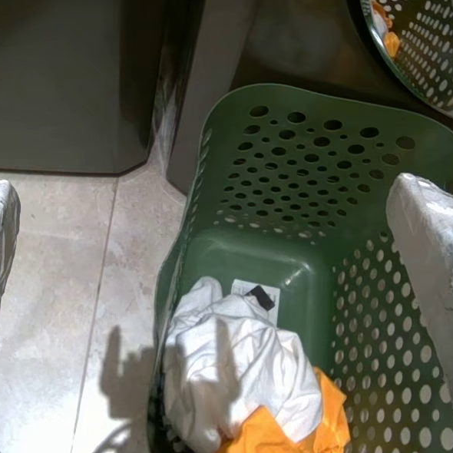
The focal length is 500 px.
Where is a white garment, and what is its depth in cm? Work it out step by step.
Position in the image: (235, 362)
Edge pixels: (165, 379), (301, 347)
Apparent size = sqrt((301 - 165)**2 + (379 - 347)**2) = 140 px
Actual size ~ 15.6 cm
Distance from the camera = focal length * actual size / apparent size = 500 * 15.6 / 140 = 55.7 cm
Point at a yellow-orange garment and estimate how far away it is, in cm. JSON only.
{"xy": [259, 452], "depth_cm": 48.0}
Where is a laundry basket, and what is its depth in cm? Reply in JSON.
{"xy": [306, 153], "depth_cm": 54.1}
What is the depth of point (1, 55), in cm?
51.6
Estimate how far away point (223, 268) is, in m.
0.725
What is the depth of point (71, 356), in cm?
65.1
